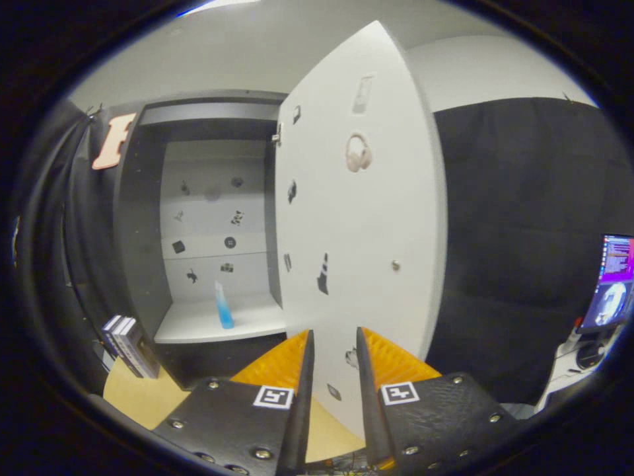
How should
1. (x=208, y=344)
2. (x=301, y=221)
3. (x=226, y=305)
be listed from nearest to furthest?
1. (x=301, y=221)
2. (x=226, y=305)
3. (x=208, y=344)

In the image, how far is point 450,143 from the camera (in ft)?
2.903

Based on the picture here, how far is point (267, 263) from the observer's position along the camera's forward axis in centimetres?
71.2

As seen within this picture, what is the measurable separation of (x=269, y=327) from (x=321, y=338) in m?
0.219

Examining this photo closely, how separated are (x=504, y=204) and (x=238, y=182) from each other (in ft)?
3.461

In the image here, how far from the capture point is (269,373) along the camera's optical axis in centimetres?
8.7

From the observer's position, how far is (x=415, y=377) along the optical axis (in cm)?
7.4

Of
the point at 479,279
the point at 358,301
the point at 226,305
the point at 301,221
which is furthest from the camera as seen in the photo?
the point at 479,279

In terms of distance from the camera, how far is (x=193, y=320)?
0.459m

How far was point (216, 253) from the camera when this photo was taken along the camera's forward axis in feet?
2.116

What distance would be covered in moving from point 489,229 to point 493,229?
2.1 cm

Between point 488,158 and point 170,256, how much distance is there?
4.427 ft

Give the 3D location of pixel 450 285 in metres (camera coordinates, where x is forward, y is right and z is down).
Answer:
(0.912, 0.662, 0.271)

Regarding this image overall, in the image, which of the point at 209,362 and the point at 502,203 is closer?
the point at 209,362

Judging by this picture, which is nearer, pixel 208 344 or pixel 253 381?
pixel 253 381

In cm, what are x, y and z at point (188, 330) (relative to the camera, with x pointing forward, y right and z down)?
(40.7, -31.4, 24.5)

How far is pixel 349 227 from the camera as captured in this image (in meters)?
0.213

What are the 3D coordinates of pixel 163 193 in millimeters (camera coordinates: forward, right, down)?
(564, -504, -171)

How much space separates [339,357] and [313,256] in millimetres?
163

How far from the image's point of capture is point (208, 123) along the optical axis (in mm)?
456

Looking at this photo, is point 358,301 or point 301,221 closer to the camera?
point 358,301

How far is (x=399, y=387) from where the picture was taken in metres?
0.062

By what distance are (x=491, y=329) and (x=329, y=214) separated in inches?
39.59
